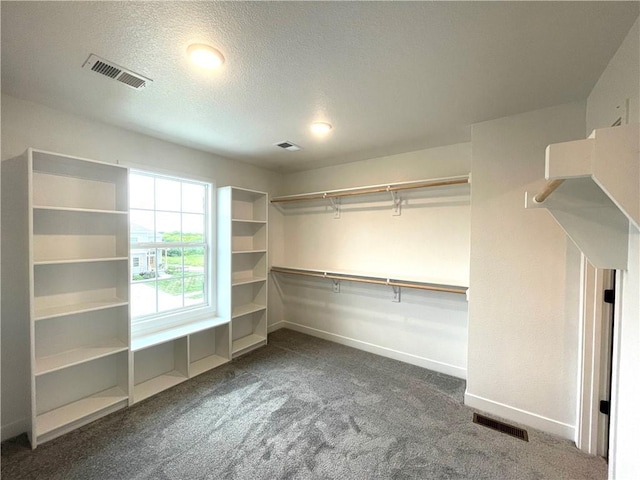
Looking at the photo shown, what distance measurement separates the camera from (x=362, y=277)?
329 centimetres

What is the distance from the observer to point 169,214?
292 cm

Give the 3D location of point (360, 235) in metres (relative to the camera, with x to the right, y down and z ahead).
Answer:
(0.54, -0.06, 3.52)

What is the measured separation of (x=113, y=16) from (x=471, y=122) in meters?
2.46

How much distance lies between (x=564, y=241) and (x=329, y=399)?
2268mm

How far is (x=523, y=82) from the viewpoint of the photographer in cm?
167

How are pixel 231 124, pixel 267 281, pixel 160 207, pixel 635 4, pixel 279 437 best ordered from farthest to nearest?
pixel 267 281 > pixel 160 207 > pixel 231 124 > pixel 279 437 > pixel 635 4

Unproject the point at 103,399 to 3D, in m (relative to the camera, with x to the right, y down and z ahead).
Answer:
(-1.83, 1.35, 2.24)

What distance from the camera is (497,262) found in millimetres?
2186

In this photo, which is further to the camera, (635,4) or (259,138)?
(259,138)

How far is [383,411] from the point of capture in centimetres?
223

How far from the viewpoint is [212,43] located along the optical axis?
1346 millimetres

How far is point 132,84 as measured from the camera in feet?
5.66

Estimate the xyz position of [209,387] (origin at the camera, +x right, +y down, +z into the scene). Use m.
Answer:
(-1.07, 1.43, 2.58)

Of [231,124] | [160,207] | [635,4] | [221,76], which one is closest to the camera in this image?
[635,4]

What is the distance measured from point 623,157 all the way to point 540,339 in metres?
1.78

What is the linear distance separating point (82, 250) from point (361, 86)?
2567mm

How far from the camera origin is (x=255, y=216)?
3721 mm

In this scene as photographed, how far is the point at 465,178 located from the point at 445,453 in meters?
2.25

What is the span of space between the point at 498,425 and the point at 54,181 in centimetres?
398

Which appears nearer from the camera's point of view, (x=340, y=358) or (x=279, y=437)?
(x=279, y=437)

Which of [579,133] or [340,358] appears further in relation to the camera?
[340,358]

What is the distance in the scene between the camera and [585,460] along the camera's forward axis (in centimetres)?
175
